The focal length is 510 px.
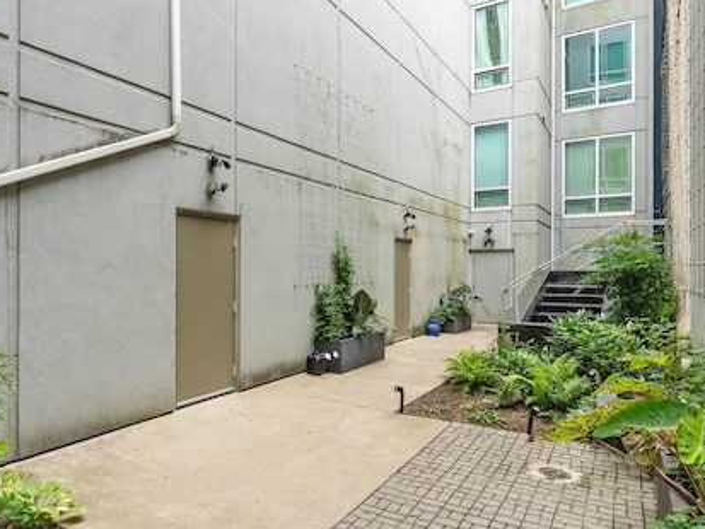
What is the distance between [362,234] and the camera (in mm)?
9475

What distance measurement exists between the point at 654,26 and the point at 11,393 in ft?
56.1

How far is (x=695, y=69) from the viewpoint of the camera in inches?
252

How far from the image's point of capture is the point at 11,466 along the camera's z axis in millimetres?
3747

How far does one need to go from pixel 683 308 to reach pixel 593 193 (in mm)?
8608

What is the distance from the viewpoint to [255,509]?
11.0 ft

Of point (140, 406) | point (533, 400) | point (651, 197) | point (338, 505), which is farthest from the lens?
point (651, 197)

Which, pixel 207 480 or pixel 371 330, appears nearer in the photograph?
pixel 207 480

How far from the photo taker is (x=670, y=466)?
2990 mm

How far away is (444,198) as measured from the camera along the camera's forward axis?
13669 mm

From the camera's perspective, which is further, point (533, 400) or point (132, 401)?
point (533, 400)

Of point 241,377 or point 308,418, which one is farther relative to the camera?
point 241,377

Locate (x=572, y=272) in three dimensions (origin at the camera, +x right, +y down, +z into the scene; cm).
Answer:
(534, 19, 1364)

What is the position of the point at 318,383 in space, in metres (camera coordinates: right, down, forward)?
(-0.52, 1.66, 7.15)

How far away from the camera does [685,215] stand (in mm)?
7858

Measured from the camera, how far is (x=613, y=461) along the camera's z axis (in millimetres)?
4654

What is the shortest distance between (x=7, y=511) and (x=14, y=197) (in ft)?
8.01

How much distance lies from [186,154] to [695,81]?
5.78 m

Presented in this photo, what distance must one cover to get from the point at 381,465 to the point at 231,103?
4.55 meters

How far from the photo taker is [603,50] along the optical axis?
16.3 m

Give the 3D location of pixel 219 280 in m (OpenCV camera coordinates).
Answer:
(-1.67, 0.20, 6.16)

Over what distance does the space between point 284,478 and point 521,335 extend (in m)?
6.01

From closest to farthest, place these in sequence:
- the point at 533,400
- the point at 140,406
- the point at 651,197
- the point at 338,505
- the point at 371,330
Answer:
1. the point at 338,505
2. the point at 140,406
3. the point at 533,400
4. the point at 371,330
5. the point at 651,197
